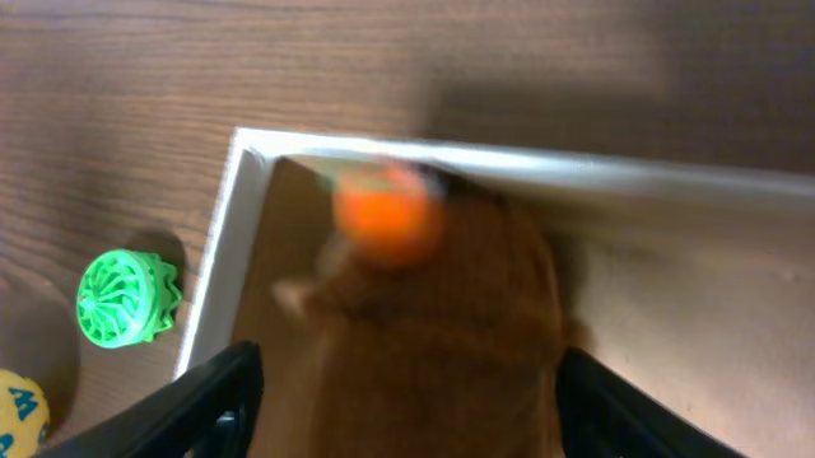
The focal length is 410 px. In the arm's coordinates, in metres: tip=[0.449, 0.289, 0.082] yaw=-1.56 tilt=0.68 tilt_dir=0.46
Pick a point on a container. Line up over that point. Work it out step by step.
Container: pixel (734, 332)
Where the gripper would land: (410, 374)
Offset right in the picture ≈ 0.093 m
Offset up in the picture ≈ 0.007 m
Picture right, in the arm's axes = (cos(yaw), sin(yaw)) = (cos(-1.56), sin(-1.56)) = (0.011, -1.000)
Picture up, in the arm's axes = (-sin(yaw), cos(yaw)) = (1.000, 0.011)
Move = offset right × picture right + offset up × picture up = 0.093 × (0.011, -1.000) + 0.007 × (1.000, 0.011) = (0.008, -0.093) m
Target = tip + move = (0.449, 0.289) + (0.008, -0.093) = (0.457, 0.196) m
Distance to move = √(0.008² + (-0.093)²) = 0.093 m
Lined up to begin with (within 0.02 m)? 0.093 ≥ 0.02, so no
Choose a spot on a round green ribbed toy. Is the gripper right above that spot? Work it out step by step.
Round green ribbed toy: pixel (129, 294)
Where the gripper would land: (410, 374)
Offset right in the picture ≈ -0.171 m
Offset up in the picture ≈ 0.019 m
Picture right, in the arm's axes = (cos(yaw), sin(yaw)) = (cos(-1.56), sin(-1.56)) = (0.011, -1.000)
Picture up, in the arm's axes = (-sin(yaw), cos(yaw)) = (1.000, 0.011)
Move = offset right × picture right + offset up × picture up = -0.171 × (0.011, -1.000) + 0.019 × (1.000, 0.011) = (0.017, 0.171) m
Target = tip + move = (0.449, 0.289) + (0.017, 0.171) = (0.466, 0.460) m
Distance to move = √(0.017² + 0.171²) = 0.172 m
Lined up (within 0.02 m)? 0.172 ≥ 0.02, so no
